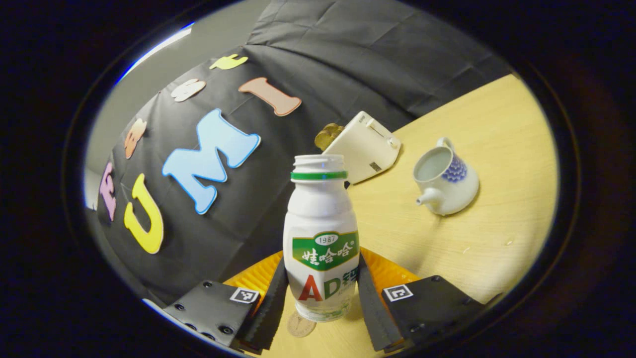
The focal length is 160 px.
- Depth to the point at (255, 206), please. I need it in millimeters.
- 472 mm.
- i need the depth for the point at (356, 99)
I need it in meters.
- 0.529 m.
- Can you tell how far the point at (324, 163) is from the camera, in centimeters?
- 8.9 cm.
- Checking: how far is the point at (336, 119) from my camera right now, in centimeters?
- 55.0 cm.
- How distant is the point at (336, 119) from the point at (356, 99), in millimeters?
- 128 mm.
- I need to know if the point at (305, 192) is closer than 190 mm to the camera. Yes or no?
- Yes.
